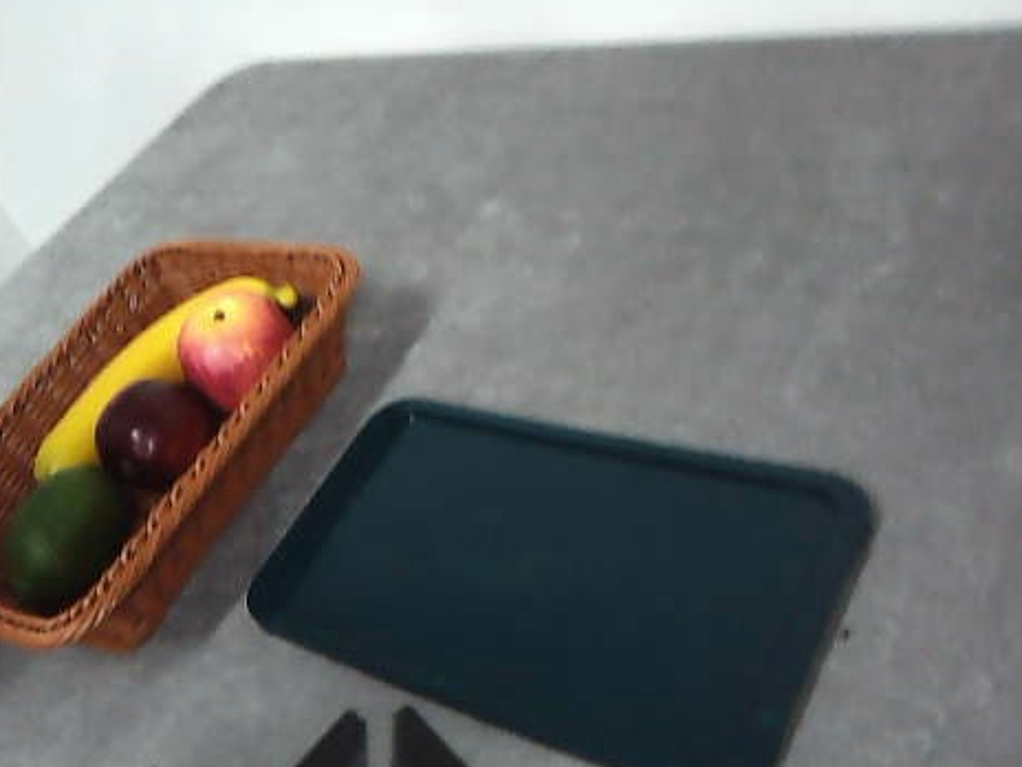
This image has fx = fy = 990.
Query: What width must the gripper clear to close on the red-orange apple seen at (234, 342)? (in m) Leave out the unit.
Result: 0.067
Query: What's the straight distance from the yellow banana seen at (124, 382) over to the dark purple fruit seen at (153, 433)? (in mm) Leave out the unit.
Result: 70
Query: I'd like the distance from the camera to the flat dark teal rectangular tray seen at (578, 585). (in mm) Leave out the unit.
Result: 451
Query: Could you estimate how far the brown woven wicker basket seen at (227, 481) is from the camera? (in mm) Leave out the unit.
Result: 542
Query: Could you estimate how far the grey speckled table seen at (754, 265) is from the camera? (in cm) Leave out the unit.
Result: 54.7
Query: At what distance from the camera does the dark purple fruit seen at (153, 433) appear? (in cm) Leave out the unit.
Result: 54.7
